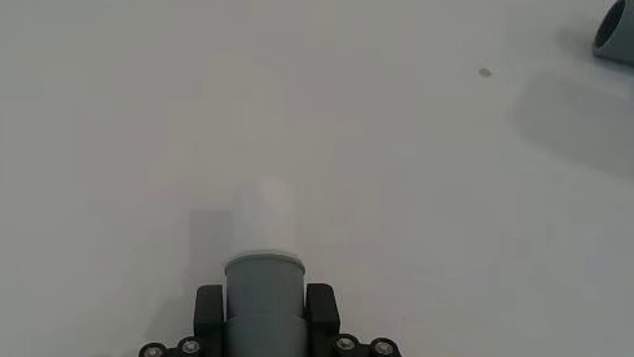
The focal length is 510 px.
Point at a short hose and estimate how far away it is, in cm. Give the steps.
Pixel: (264, 324)
Endpoints: (226, 295), (303, 293)
Apparent size = sqrt((303 - 226)^2 + (295 - 293)^2) = 77 px
True size ≈ 2.4 cm
Distance from the camera = focal length * true size / apparent size = 510 * 2.4 / 77 = 15.9 cm
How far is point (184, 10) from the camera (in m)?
0.282
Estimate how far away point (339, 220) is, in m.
0.206
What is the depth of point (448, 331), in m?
0.181
